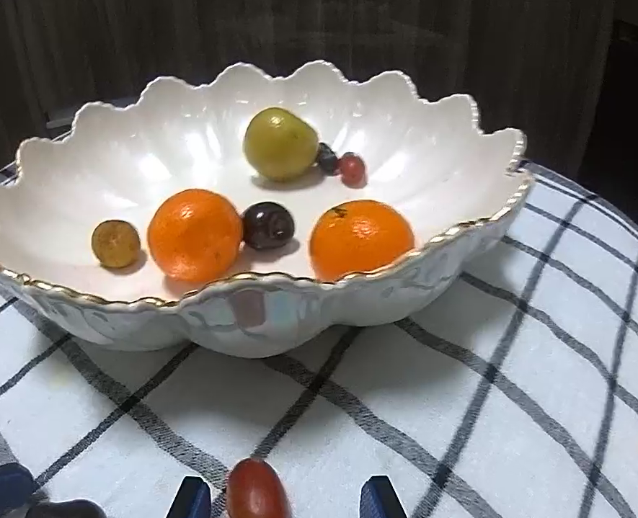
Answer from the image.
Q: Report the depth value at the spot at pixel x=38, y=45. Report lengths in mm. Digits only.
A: 647
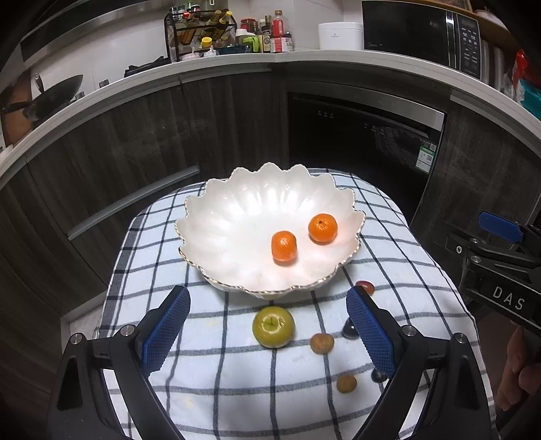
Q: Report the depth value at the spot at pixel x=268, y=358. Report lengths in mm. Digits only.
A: 208
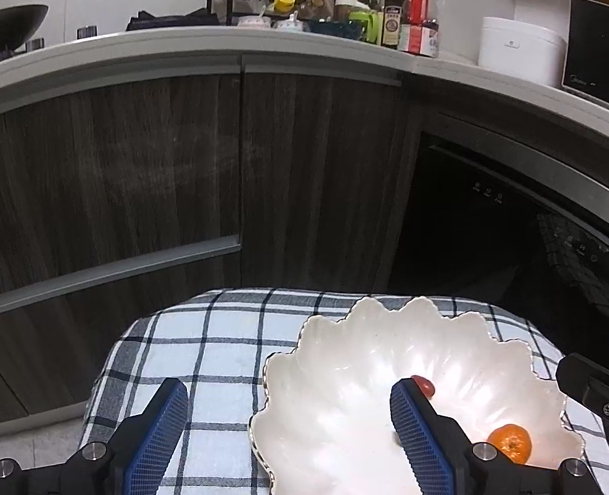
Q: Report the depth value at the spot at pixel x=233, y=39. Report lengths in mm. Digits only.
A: 453
